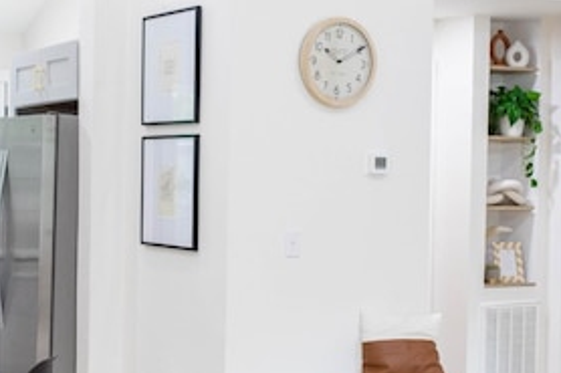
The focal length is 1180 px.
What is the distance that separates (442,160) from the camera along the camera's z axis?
22.8 ft

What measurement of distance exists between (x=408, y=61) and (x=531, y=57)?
1.71m

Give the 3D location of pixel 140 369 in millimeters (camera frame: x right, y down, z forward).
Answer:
(-674, 883, 5632)

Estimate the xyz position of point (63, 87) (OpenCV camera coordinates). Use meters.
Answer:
(-1.12, -0.51, 6.03)

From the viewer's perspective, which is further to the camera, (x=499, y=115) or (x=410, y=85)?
(x=499, y=115)

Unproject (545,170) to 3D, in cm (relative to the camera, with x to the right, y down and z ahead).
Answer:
(155, -9, 709)

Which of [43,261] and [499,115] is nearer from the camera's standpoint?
[43,261]

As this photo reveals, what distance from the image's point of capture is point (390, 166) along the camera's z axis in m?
5.50

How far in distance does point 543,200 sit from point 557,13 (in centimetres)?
114

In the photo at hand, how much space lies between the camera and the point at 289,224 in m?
5.20

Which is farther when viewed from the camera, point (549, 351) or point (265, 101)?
point (549, 351)

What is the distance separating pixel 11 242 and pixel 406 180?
6.70ft

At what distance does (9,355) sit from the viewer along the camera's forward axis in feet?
19.7

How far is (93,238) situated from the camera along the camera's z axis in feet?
18.7

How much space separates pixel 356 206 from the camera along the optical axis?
540 cm

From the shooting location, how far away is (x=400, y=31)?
5531 mm

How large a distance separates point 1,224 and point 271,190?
168 cm

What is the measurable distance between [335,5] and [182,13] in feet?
2.26

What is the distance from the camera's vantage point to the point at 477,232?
6.79m

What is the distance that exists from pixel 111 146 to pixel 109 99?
229 mm

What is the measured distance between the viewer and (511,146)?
23.4ft
